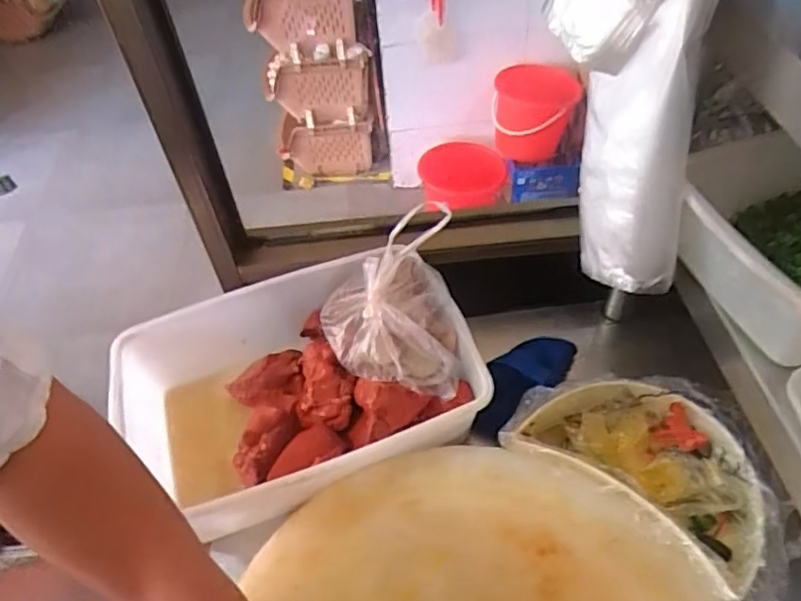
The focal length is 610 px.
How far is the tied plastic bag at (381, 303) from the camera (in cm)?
69.5
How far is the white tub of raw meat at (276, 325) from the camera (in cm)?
70.7
